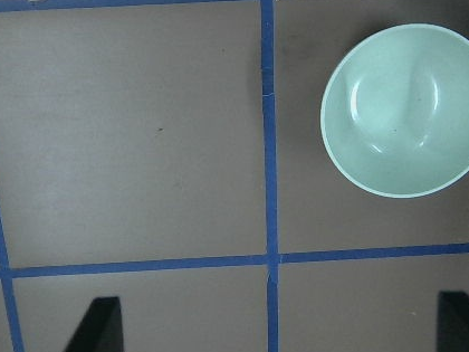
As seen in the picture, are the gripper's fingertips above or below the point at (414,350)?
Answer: The gripper's fingertips appear above the point at (414,350) in the picture.
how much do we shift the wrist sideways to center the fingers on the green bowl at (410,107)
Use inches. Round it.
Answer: It's 5 inches right.
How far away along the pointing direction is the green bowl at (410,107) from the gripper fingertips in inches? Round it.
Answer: 11 inches in the pointing direction.
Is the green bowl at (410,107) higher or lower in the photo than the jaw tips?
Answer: In the photo, the green bowl at (410,107) appears higher than the jaw tips.
